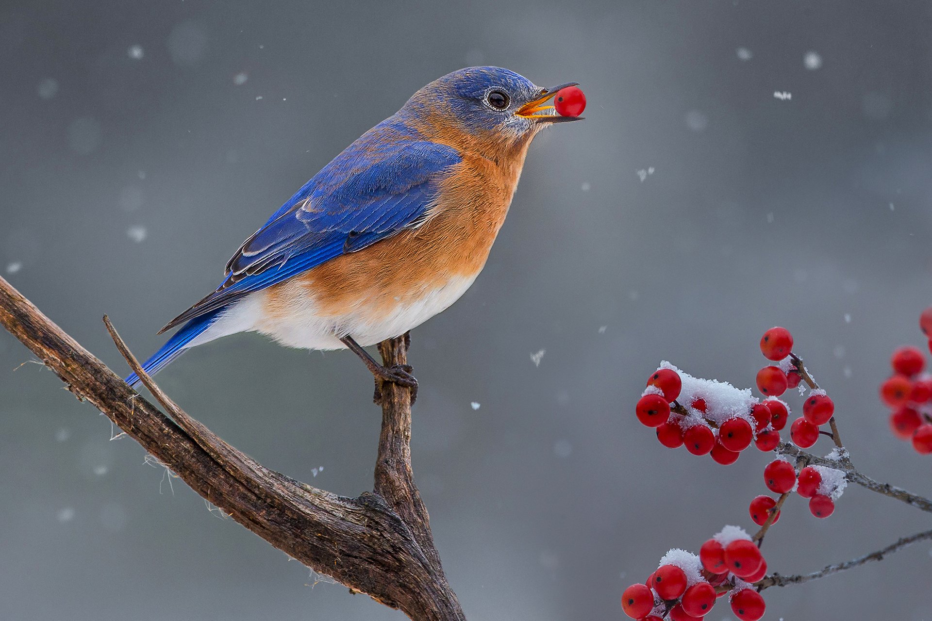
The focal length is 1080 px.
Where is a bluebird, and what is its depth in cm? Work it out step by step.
Pixel: (380, 227)
Edge pixels: (130, 384), (567, 86)
Apparent size = √((567 − 130)² + (384 − 86)²) = 529 px
Actual size ≈ 15.5 cm
Distance = focal length × actual size ÷ apparent size = 1080 × 15.5 ÷ 529 = 31.6 cm
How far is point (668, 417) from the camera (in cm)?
20.5
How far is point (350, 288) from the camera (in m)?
0.31
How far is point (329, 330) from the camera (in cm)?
31.2
